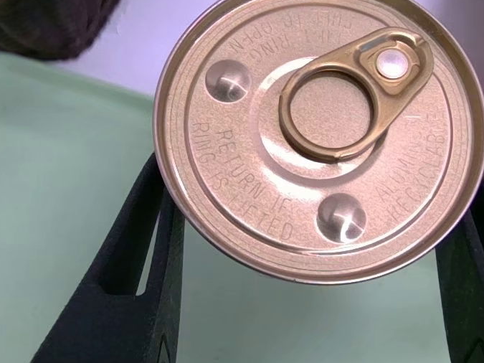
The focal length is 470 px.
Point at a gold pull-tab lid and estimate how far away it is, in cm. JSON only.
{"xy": [384, 60], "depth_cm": 9.7}
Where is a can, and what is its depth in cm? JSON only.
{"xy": [320, 123], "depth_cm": 9.5}
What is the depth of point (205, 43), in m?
0.102
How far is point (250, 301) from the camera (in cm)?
22.9
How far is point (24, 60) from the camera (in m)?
0.286
